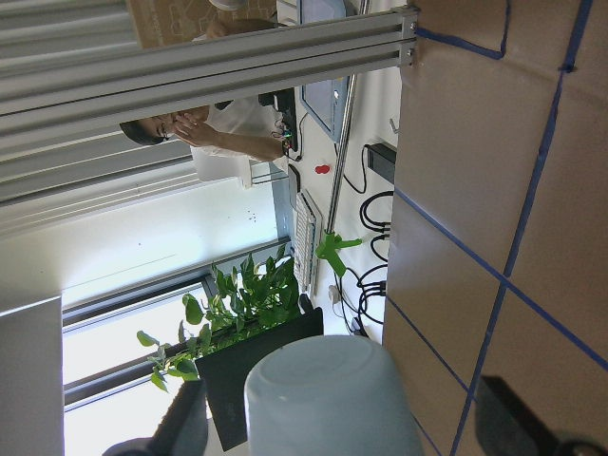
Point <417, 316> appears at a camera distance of 76cm.
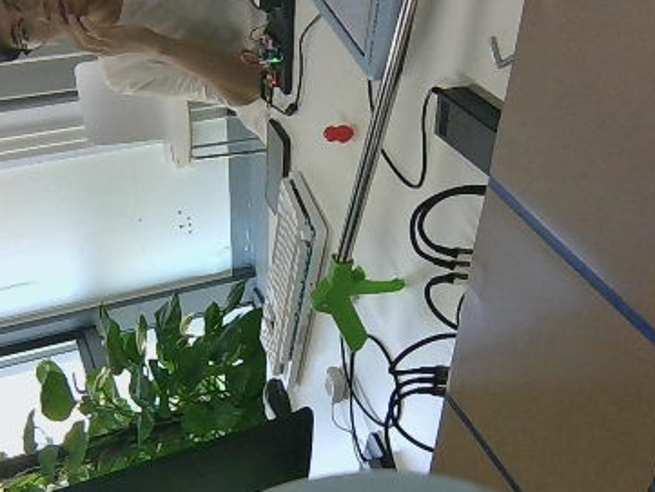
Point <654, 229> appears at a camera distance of 51cm.
